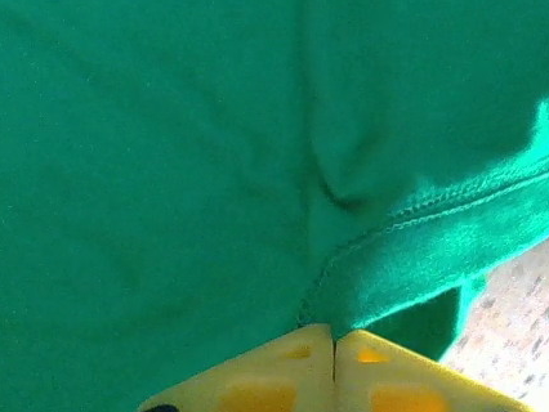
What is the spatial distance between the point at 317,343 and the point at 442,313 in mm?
107

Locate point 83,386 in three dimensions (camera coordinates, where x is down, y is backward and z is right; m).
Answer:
(0.062, -0.184, -0.065)

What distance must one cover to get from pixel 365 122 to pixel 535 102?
66mm

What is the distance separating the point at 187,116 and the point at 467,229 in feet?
0.372

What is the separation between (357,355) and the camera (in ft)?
0.262

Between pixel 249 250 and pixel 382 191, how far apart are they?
5.3 centimetres

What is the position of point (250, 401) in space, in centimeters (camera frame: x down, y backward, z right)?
(2.8, -7.4, -0.3)

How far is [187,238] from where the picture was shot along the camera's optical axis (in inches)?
7.53

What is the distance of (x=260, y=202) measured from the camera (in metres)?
0.191

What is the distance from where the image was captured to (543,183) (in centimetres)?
17.7

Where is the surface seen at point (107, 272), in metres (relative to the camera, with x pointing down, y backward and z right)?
(0.024, -0.191, -0.060)

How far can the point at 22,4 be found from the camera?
0.697 feet

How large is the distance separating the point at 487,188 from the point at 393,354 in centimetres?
11.6

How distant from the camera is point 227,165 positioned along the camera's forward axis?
194mm

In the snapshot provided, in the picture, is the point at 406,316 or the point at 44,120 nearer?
the point at 406,316

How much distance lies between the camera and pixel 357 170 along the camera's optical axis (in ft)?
0.607

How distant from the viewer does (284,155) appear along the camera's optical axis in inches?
7.59

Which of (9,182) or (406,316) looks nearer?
(406,316)

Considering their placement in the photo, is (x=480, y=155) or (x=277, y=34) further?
(x=277, y=34)

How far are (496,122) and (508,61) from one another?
29 mm

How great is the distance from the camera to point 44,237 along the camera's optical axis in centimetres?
19.5
